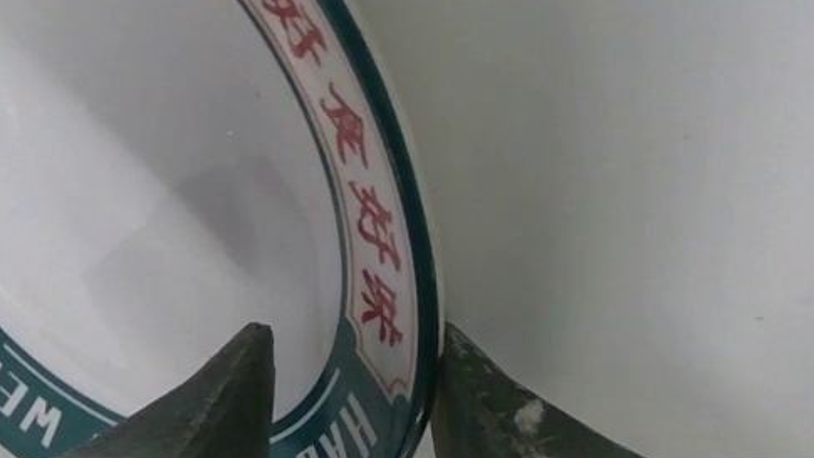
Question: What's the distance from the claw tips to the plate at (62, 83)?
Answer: 82 millimetres

